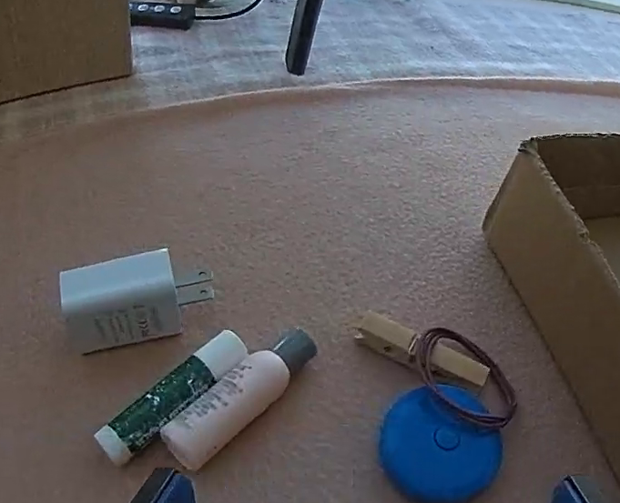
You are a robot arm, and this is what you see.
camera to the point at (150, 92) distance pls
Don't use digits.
thirty-five centimetres

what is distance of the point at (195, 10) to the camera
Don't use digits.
forty-three centimetres

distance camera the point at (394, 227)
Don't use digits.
twenty-nine centimetres

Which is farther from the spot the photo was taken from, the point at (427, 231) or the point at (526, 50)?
the point at (526, 50)

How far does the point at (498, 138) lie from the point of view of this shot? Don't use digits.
thirty-six centimetres

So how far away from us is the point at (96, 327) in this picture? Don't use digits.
twenty-one centimetres

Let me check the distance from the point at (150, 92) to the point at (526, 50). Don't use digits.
thirty-three centimetres

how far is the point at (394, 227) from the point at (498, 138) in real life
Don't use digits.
twelve centimetres

